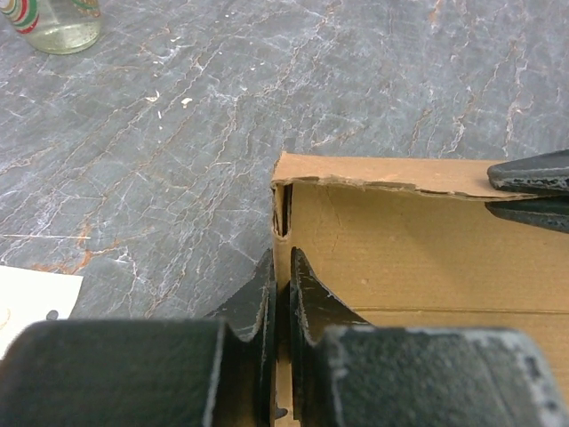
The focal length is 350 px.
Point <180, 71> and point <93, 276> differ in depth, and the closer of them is point <93, 276>.
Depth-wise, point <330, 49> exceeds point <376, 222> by 14.8 centimetres.
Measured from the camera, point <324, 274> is 17.1 centimetres away.
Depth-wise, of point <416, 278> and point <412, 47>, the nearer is point <416, 278>.
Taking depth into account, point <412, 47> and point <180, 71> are 21.5 centimetres apart.
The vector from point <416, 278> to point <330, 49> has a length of 22.8 centimetres.
